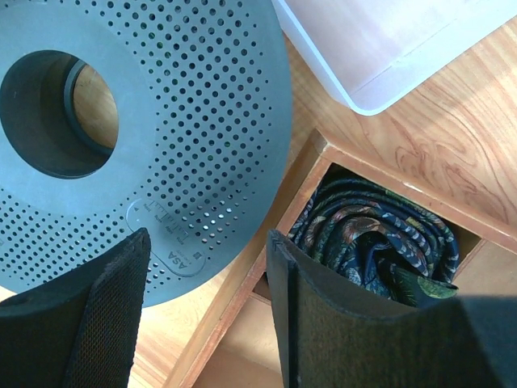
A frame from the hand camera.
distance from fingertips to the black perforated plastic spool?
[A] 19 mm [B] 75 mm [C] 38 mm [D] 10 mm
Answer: [B]
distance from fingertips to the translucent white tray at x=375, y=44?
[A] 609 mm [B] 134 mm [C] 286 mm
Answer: [B]
